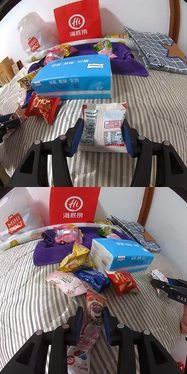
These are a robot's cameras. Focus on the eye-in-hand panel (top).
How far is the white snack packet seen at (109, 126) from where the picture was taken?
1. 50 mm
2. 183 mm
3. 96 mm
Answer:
3. 96 mm
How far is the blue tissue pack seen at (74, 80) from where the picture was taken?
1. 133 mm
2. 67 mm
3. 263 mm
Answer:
1. 133 mm
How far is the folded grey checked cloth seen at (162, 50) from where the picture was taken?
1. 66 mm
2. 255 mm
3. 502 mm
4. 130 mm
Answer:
2. 255 mm
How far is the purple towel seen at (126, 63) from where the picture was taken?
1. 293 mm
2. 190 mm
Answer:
2. 190 mm
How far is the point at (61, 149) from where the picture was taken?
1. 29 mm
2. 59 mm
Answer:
2. 59 mm
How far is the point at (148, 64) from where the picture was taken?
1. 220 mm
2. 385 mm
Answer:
1. 220 mm
